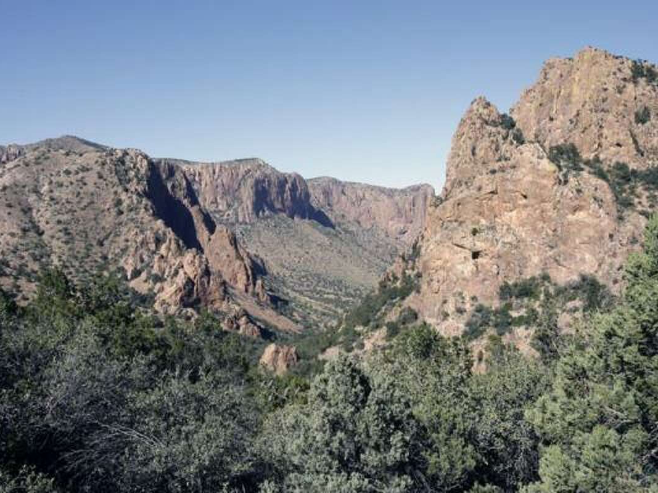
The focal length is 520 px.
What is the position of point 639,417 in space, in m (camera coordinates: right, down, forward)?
(11.12, 6.13, 18.55)

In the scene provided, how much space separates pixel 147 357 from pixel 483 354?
46.2m

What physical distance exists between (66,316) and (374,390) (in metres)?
34.6

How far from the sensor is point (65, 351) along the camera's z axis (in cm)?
2401

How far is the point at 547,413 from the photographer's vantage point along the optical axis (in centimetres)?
2160

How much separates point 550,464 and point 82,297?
4954 centimetres

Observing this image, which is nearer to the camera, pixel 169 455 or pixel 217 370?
pixel 169 455

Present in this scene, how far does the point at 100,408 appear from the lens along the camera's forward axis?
1916cm

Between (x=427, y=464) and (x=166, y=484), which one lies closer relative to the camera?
(x=166, y=484)

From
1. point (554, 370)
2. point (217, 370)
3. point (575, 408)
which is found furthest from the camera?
point (217, 370)

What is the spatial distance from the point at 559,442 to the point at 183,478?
1562cm

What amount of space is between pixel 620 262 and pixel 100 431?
7151cm

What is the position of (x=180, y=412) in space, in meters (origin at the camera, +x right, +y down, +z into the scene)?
(-5.83, 6.55, 20.37)

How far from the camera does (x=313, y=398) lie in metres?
20.7

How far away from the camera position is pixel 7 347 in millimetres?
21210

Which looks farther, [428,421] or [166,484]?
[428,421]

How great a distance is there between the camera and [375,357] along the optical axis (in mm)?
54045

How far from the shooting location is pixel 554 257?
7572 cm

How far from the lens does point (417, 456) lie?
75.0 feet

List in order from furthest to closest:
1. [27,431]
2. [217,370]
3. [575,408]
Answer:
1. [217,370]
2. [575,408]
3. [27,431]

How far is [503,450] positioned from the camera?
98.0ft

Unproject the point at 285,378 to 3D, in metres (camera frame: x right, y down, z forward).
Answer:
(-5.28, 15.94, 62.30)

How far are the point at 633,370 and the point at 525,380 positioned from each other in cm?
1409
